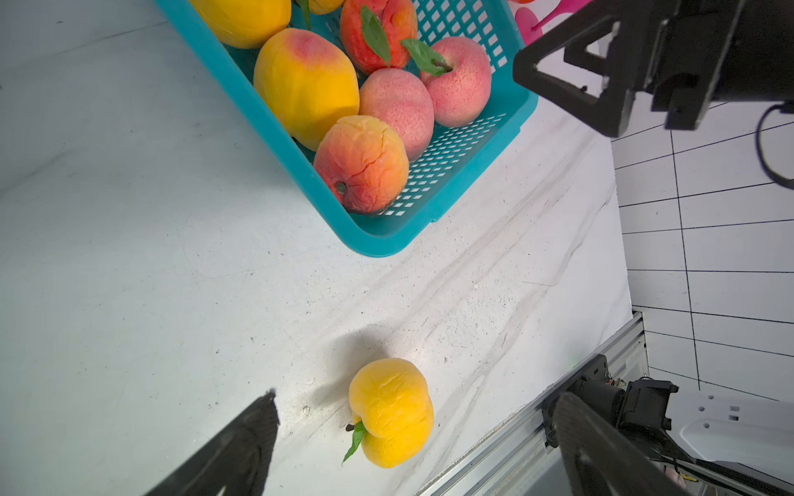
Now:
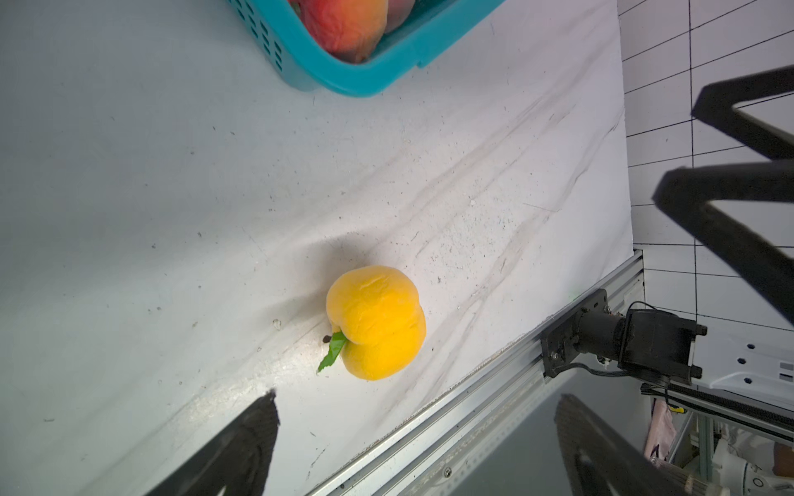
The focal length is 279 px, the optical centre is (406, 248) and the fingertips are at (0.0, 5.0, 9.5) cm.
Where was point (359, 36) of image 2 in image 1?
[387, 202]
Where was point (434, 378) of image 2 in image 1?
[440, 453]
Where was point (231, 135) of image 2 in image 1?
[281, 256]
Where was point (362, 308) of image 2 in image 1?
[381, 407]
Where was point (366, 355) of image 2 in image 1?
[383, 447]
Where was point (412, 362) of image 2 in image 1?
[422, 448]
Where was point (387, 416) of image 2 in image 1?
[397, 491]
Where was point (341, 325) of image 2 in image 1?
[362, 417]
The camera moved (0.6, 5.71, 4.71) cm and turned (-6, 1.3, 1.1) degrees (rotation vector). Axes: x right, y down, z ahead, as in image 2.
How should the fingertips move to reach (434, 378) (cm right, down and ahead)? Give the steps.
Same point in image 1: (440, 453)
Lens distortion: small, but non-square pixels can throw off triangulation
Depth by eye ≈ 30.6 cm
Right of the camera ≈ 3.1 cm
Down from the camera ≈ 13.4 cm
From the fingertips = (right, down, depth) - fingertips = (3.1, 13.4, 30.6) - (0.0, 5.0, 9.5) = (3.1, 8.4, 21.1) cm
Is that point where the fingertips would close? no
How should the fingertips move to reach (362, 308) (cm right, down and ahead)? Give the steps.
Same point in image 1: (381, 407)
Lens distortion: small, but non-square pixels can throw off triangulation
Depth by eye ≈ 18.2 cm
Right of the camera ≈ -2.9 cm
Down from the camera ≈ 3.7 cm
From the fingertips = (right, down, depth) - fingertips = (-2.9, 3.7, 18.2) - (0.0, 5.0, 9.5) = (-2.9, -1.3, 8.7) cm
Is that point where the fingertips would close? no
